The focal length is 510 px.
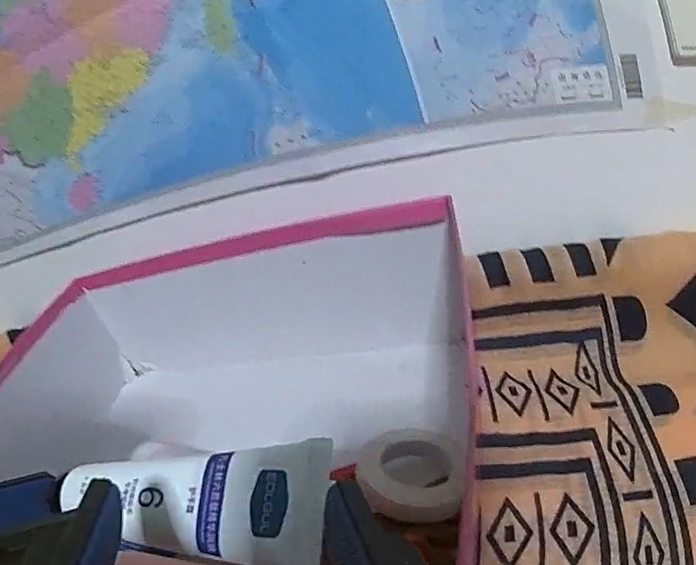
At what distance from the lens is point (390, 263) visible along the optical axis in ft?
1.045

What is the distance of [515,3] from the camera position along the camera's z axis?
0.263m

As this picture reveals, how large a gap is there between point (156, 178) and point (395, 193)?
0.176 meters

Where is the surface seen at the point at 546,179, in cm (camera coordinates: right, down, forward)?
(13.2, -6.9, 31.3)

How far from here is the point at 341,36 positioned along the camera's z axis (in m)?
0.293

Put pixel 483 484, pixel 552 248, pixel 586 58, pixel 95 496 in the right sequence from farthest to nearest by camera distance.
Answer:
pixel 552 248 → pixel 586 58 → pixel 483 484 → pixel 95 496

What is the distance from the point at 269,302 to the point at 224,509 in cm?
23.8

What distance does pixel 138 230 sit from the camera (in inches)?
15.35

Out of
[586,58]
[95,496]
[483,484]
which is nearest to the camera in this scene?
[95,496]

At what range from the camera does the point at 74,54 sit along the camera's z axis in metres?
0.319

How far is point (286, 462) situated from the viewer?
123 mm

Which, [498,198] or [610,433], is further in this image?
[498,198]

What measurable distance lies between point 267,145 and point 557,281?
20.8 cm

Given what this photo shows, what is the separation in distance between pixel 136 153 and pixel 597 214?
33.0cm

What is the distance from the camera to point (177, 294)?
1.172 ft

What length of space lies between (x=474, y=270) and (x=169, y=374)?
25.2cm

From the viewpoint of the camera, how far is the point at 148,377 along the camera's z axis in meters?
0.399

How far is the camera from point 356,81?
1.006 feet

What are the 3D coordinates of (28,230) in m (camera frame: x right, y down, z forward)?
(-0.291, -0.059, 0.408)

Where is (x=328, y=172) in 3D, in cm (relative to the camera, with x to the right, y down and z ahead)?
(-1.1, -7.4, 34.1)

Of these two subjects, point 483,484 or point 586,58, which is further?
point 586,58

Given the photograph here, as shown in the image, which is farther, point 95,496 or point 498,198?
point 498,198
